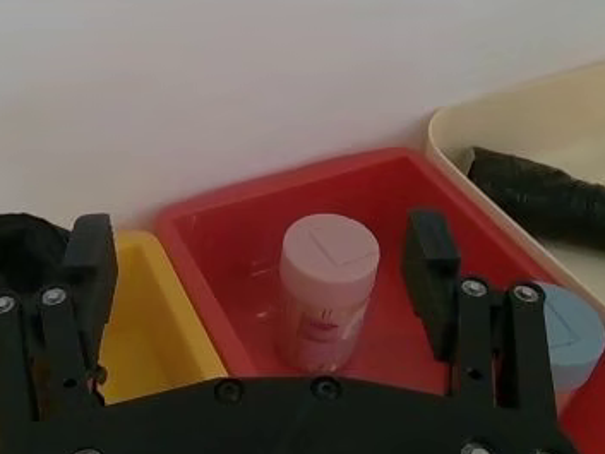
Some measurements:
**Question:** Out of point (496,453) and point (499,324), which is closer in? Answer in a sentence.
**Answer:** Of point (496,453) and point (499,324), the one in front from the camera's view is point (496,453).

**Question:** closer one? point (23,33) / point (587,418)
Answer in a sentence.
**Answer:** Between point (23,33) and point (587,418), the one more in the foreground is point (23,33).

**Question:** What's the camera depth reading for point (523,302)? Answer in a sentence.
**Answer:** From the lens, point (523,302) is about 15.5 cm away.

